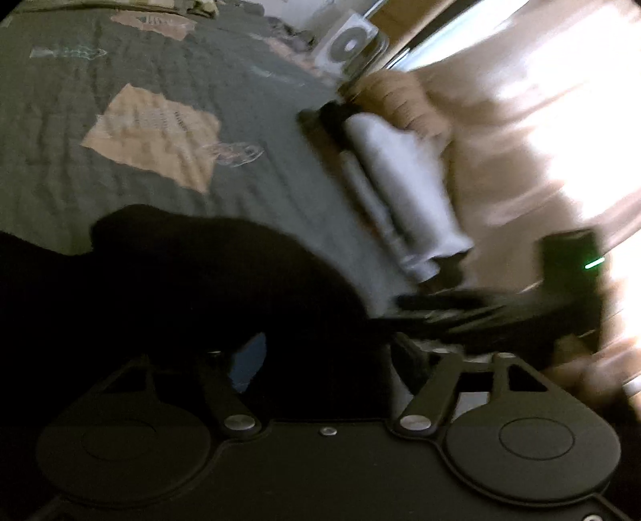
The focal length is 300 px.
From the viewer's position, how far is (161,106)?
0.357 metres

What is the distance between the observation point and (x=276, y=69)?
2.329 feet

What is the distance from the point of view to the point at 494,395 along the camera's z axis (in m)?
0.065

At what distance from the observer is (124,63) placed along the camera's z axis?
1.143 ft

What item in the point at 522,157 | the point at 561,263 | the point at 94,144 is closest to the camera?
the point at 561,263

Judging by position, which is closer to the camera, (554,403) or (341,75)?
(554,403)

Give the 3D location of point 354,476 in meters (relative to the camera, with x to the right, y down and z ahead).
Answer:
(0.005, 0.039, 0.045)

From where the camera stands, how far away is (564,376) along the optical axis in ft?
0.544

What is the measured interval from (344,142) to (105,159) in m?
0.427

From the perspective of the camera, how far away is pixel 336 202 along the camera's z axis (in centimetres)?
50.0

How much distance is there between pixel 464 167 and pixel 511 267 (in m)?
0.515

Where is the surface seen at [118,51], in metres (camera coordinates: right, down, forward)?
(-0.396, -0.407, 0.351)

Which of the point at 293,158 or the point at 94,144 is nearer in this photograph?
the point at 94,144

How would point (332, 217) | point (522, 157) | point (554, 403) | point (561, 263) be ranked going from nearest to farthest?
point (554, 403)
point (561, 263)
point (332, 217)
point (522, 157)

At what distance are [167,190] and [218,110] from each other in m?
0.226

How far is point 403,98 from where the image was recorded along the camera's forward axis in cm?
110.8

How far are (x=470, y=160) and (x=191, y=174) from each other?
1283 mm

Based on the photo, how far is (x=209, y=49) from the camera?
545 millimetres

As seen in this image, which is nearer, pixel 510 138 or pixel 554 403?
pixel 554 403

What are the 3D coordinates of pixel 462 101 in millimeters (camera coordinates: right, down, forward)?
(663, -794, 1188)

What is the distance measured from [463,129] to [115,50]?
138.0cm

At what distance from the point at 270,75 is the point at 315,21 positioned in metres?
1.091

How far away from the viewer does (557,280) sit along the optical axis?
181 mm
